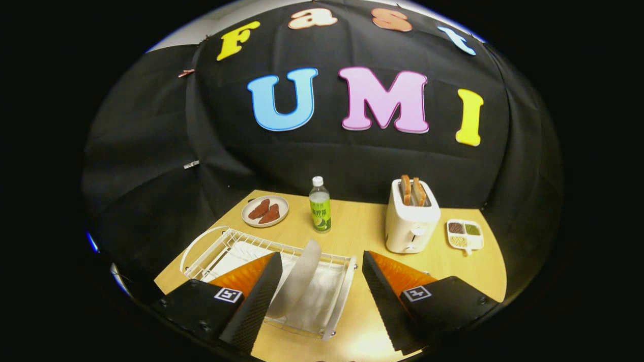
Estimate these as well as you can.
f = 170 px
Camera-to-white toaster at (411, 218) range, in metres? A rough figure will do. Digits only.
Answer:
0.34
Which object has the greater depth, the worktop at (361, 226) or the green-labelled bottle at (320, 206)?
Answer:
worktop
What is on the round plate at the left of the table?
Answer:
Reddish-brown pieces of food
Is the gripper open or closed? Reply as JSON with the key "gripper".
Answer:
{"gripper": "open"}
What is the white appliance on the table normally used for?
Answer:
Toasting bread
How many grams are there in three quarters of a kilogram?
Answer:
Three quarters of a kilogram is 750 grams.
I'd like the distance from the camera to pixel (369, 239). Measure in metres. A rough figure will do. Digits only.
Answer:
0.48
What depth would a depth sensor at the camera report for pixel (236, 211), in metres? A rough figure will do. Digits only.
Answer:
0.67
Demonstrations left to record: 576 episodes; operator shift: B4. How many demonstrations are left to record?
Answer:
576 episodes
